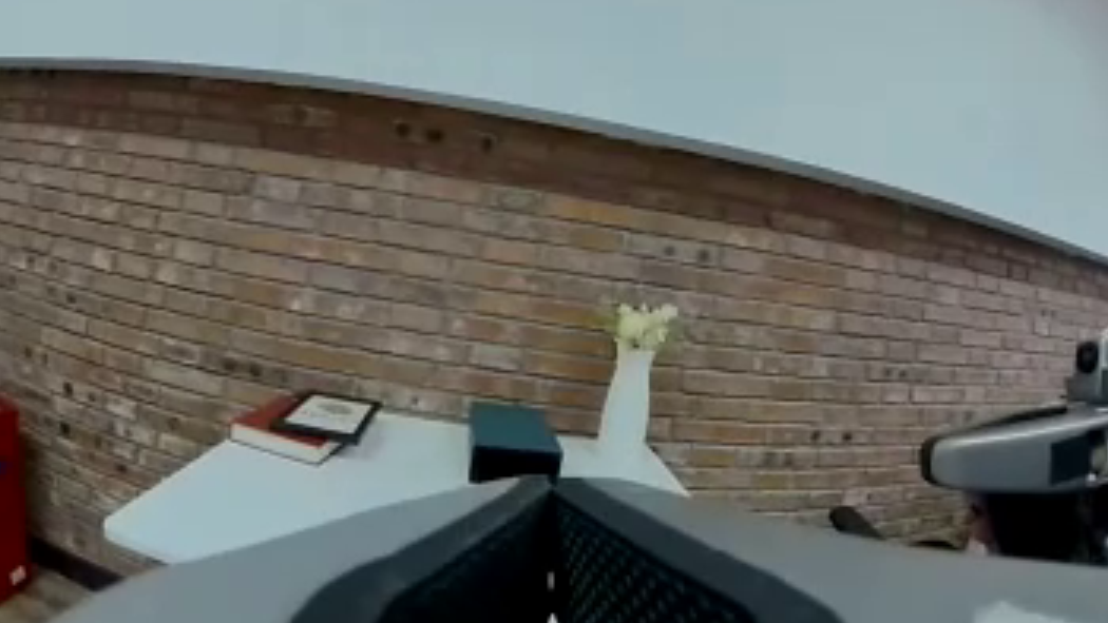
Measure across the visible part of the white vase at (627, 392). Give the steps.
Physical size: about 20.4 cm
Edges: (621, 446), (633, 348)
Size in pixels = sqrt((633 - 621)^2 + (446 - 348)^2) = 99 px
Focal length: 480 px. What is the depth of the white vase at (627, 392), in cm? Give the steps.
Depth = focal length * physical size / size in pixels = 480 * 20.4 / 99 = 98.9 cm
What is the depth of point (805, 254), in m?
1.12
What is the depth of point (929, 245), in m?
1.16
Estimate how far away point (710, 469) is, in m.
1.07
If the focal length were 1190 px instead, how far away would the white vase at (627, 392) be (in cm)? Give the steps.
Depth = focal length * physical size / size in pixels = 1190 * 20.4 / 99 = 245.2 cm
